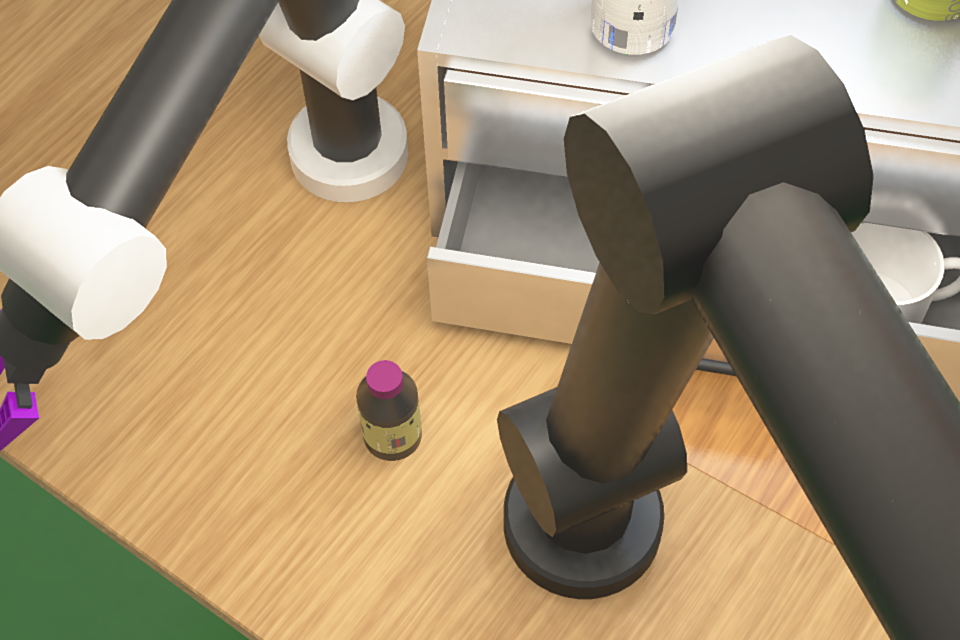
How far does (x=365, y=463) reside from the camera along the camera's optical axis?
1309 mm

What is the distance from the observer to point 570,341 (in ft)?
4.407

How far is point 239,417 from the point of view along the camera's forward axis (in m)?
1.334

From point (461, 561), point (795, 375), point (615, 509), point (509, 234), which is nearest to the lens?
point (795, 375)

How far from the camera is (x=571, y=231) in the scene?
1.409 meters

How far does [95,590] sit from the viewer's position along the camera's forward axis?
7.315 feet

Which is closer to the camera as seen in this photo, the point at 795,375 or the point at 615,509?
the point at 795,375

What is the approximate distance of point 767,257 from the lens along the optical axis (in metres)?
0.665

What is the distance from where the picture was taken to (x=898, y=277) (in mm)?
1363

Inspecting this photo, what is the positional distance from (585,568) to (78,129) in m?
0.697

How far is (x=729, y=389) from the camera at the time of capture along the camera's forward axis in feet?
4.396

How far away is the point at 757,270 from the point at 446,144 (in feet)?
2.224

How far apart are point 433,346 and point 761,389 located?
2.362 feet

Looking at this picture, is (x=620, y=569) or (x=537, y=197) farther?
(x=537, y=197)

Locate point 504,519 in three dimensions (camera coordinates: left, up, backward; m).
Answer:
(-0.021, -0.167, -1.245)

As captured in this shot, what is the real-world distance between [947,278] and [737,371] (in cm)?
75.8

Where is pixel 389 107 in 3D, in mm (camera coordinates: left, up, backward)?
(90, 210, -1472)

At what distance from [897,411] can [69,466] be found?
0.871 m

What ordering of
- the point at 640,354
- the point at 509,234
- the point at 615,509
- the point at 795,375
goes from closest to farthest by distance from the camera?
the point at 795,375 → the point at 640,354 → the point at 615,509 → the point at 509,234

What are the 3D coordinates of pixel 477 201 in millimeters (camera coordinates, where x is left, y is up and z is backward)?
(2, 114, -1429)

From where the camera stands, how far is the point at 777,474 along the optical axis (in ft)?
4.250

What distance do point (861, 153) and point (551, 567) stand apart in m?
0.612
